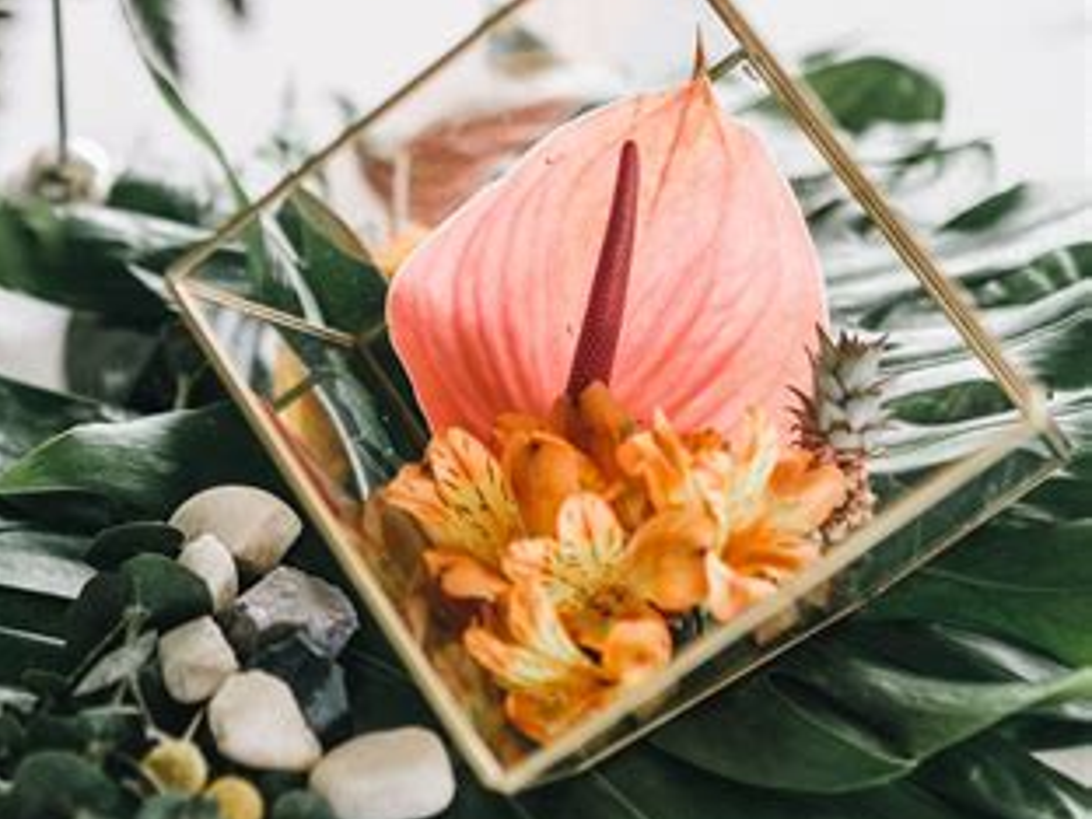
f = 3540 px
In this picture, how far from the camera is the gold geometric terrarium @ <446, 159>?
86.6 cm
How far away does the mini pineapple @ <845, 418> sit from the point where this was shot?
80.4 cm
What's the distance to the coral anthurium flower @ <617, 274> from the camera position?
81.3 cm
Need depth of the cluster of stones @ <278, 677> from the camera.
79.3 cm
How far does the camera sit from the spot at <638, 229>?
82.2 cm
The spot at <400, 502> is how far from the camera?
79.9 cm
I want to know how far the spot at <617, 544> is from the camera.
77.5 cm
